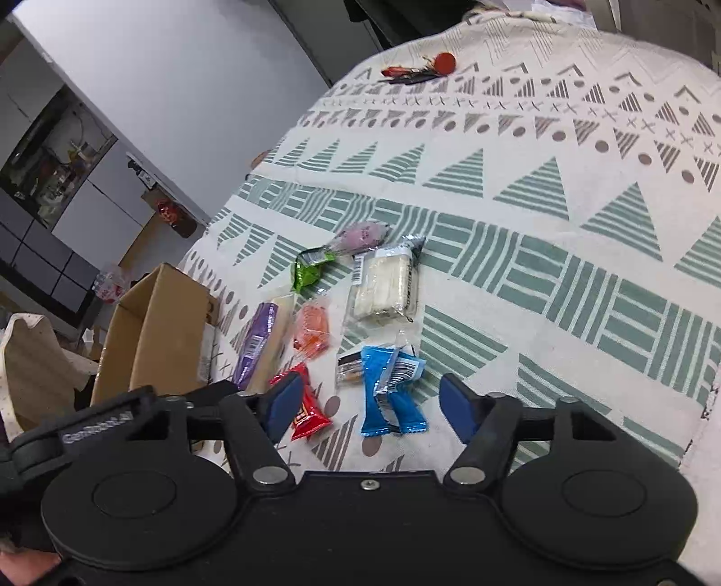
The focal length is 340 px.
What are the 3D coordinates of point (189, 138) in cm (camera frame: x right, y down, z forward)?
(-78.5, -68.9, 120.4)

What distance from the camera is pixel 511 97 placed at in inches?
13.72

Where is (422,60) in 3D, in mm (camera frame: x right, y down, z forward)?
(98, -436, 507)

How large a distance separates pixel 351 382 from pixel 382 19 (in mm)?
801

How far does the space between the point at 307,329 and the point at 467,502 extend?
0.786 feet

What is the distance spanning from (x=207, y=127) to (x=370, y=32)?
818mm

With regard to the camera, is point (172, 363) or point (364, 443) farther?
point (172, 363)

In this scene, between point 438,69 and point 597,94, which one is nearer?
point 597,94

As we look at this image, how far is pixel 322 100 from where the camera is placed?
1.994ft

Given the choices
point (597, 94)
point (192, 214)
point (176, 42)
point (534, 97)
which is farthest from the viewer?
point (192, 214)

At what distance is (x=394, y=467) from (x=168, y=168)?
4.882 feet

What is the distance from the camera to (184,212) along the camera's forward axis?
1.671 metres

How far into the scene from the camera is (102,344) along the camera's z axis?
4.758ft

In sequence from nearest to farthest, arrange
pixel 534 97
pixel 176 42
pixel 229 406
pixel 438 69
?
pixel 229 406, pixel 534 97, pixel 438 69, pixel 176 42

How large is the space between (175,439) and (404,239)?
25.6cm

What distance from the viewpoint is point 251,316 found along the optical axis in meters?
0.368

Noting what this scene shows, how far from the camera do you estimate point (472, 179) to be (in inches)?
11.96

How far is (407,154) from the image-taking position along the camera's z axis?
0.379 meters

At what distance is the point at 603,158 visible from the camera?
0.237 m

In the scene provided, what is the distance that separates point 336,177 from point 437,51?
1.123 ft

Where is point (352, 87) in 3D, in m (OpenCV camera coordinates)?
(-0.034, -0.414, 0.576)

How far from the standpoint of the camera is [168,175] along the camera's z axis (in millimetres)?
1204

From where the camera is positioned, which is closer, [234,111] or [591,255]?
[591,255]
